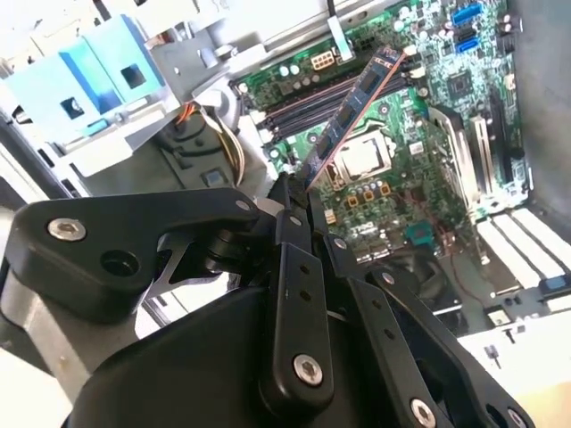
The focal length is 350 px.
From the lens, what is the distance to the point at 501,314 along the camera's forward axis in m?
0.286

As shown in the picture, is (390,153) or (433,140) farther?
(390,153)

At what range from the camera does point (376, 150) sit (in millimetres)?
363

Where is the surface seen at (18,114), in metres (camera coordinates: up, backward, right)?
(0.059, -0.208, -0.158)

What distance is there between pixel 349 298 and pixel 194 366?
0.148 feet

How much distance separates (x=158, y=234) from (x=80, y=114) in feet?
0.546

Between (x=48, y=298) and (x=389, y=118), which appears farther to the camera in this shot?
(x=389, y=118)

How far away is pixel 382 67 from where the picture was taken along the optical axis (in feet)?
0.466

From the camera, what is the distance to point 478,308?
0.300 metres

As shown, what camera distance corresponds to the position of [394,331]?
0.083m

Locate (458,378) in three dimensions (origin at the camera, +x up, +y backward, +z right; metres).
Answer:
(-0.040, -0.084, 0.042)

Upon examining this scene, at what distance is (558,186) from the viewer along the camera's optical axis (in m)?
0.329

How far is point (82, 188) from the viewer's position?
23.1 centimetres

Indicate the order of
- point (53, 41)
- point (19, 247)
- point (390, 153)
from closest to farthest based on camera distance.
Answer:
point (19, 247), point (53, 41), point (390, 153)

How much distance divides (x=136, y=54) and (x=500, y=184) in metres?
0.372

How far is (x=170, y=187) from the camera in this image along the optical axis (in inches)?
15.04

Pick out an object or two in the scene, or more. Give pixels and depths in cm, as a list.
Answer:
- motherboard (419, 117): 34.7 cm
- ram (357, 107): 14.6 cm
- socket (361, 156): 36.6 cm

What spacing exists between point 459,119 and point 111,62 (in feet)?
0.834
